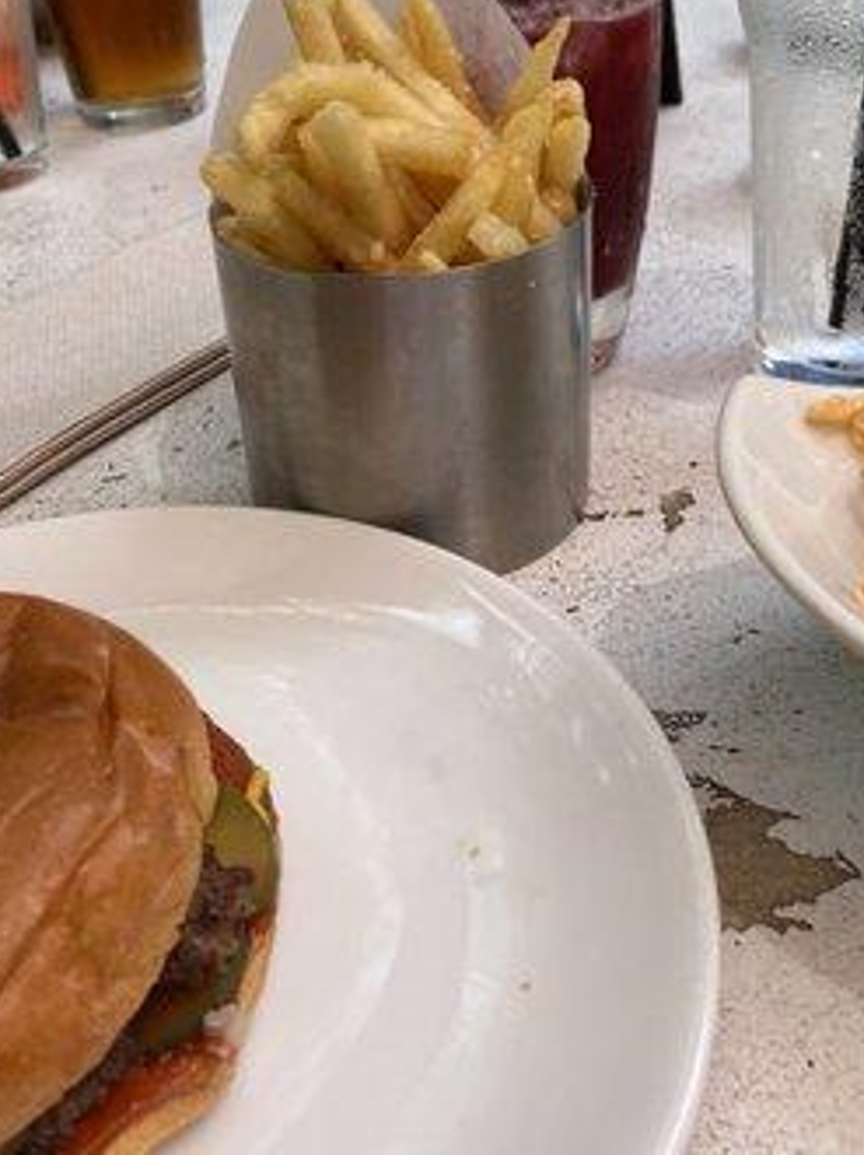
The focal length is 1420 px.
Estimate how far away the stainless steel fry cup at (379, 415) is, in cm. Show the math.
Edges: (231, 379), (592, 379)
True size ≈ 8.3 cm
Apparent size = 592 − 231 = 361 px
Distance from the camera = focal length × true size / apparent size = 1420 × 8.3 / 361 = 32.6 cm
